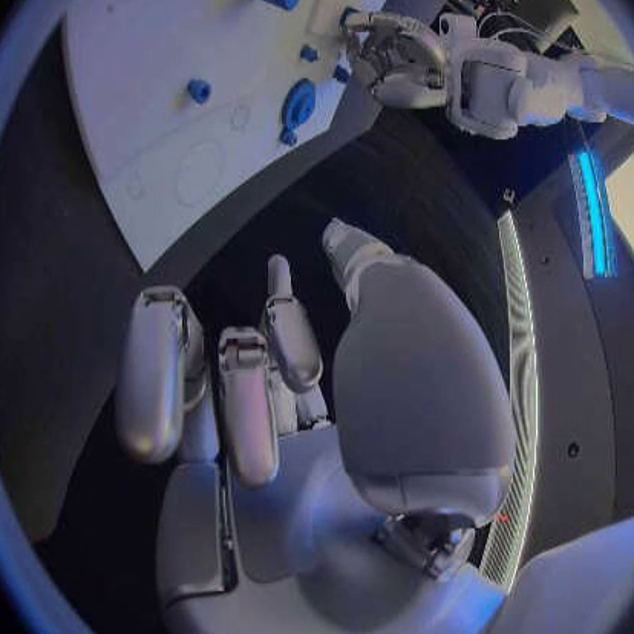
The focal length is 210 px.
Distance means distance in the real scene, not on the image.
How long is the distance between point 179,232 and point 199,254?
8.5cm

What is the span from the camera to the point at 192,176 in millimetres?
168

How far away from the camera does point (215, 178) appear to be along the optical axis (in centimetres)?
20.1

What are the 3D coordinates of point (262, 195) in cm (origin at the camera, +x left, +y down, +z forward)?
(10.3, -17.9, 34.8)

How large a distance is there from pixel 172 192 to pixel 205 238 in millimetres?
118

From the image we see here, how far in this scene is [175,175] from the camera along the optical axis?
0.15 meters

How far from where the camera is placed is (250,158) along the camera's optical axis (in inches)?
9.19

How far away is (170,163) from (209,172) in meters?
0.06

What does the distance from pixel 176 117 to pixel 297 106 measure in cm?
17.2

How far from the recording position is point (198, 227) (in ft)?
0.79

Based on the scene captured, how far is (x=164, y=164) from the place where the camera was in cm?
12.8

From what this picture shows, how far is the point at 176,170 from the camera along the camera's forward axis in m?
0.14

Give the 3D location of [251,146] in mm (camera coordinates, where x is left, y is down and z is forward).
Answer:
(85, -171, 219)

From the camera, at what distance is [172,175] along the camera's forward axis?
0.471 ft

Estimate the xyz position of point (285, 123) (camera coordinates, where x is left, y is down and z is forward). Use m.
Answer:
(0.046, -0.208, 0.228)

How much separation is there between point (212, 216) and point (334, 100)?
0.28m

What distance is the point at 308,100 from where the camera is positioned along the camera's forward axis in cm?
21.5
